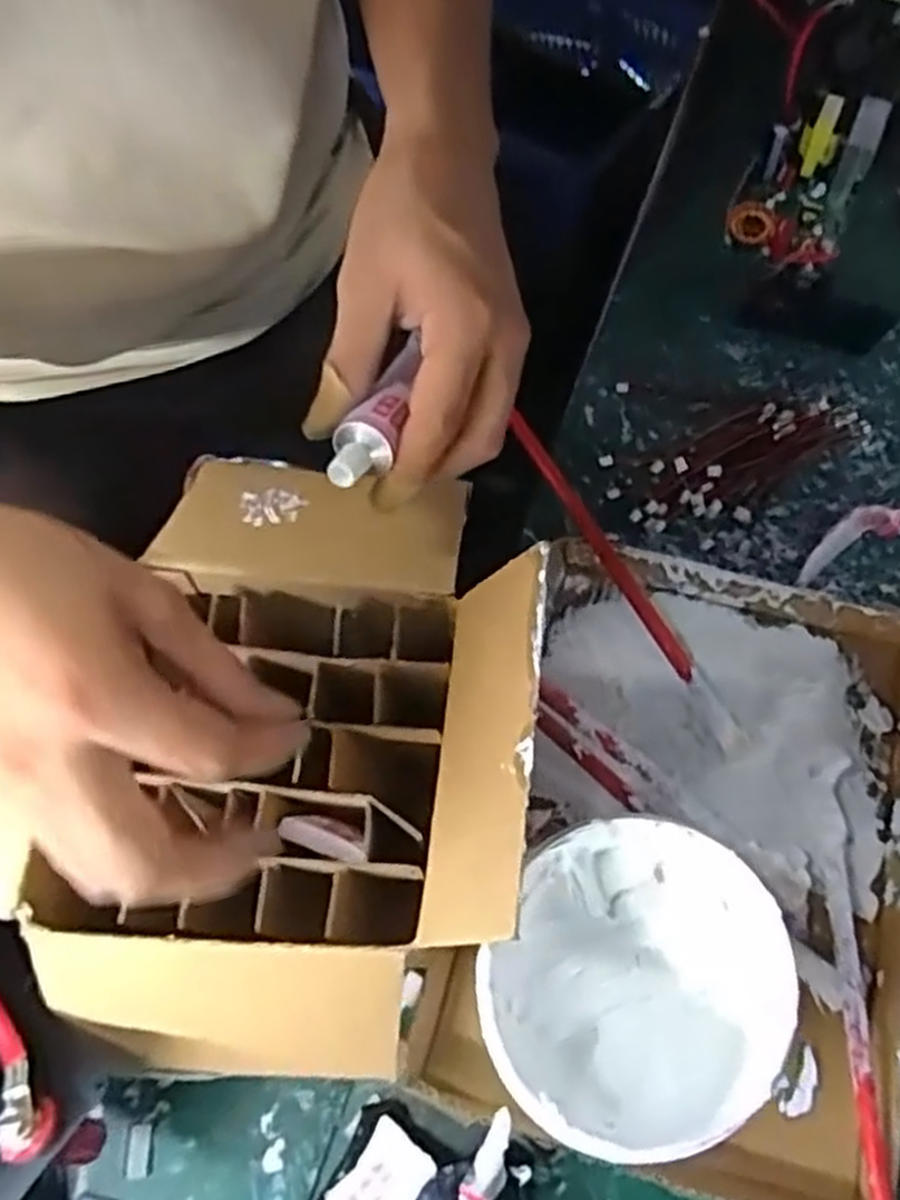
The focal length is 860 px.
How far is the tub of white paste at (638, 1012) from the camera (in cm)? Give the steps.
Endpoints: (638, 815), (638, 1164)
Physical span ≈ 15.8 cm
Span in the image = 1164 - 815 = 349 px
Depth = focal length * physical span / span in the image = 860 * 15.8 / 349 = 38.9 cm
